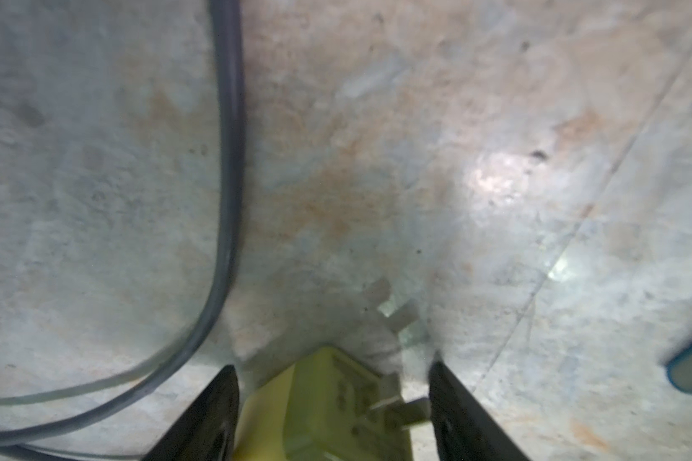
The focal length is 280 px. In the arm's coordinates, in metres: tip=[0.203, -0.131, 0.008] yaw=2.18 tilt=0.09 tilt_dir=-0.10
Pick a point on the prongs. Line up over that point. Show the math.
Prongs: pixel (404, 414)
Going straight down, the gripper lands at: (334, 370)
Gap right in the picture: about 0.022 m
Gap up in the picture: about -0.005 m
Picture right, in the arm's axes = (cos(yaw), sin(yaw)) = (cos(2.18), sin(2.18)) = (-0.572, 0.820)
Picture up, in the arm's axes = (-sin(yaw), cos(yaw)) = (-0.820, -0.572)
Move = gap right * picture right + gap up * picture up = 0.022 * (-0.572, 0.820) + (-0.005) * (-0.820, -0.572) = (-0.008, 0.021) m
New position = tip + move = (0.203, -0.131) + (-0.008, 0.021) = (0.195, -0.110) m
Length of the move = sqrt((-0.008)^2 + 0.021^2) = 0.022 m
Lined up before the move (within 0.02 m)? 0.022 >= 0.02, so no
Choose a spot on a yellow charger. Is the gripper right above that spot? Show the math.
Yellow charger: pixel (330, 407)
Going straight down, the gripper lands at: (334, 370)
Gap right in the picture: about -0.001 m
Gap up in the picture: about 0.015 m, ignoring height (the point only appears below the landing spot because of the viewpoint)
Picture right, in the arm's axes = (cos(yaw), sin(yaw)) = (cos(2.18), sin(2.18)) = (-0.572, 0.820)
Picture up, in the arm's axes = (-sin(yaw), cos(yaw)) = (-0.820, -0.572)
Move = gap right * picture right + gap up * picture up = -0.001 * (-0.572, 0.820) + 0.015 * (-0.820, -0.572) = (-0.012, -0.009) m
New position = tip + move = (0.203, -0.131) + (-0.012, -0.009) = (0.191, -0.140) m
Length of the move = sqrt((-0.012)^2 + (-0.009)^2) = 0.015 m
Lined up (within 0.02 m)? 0.015 < 0.02, so yes
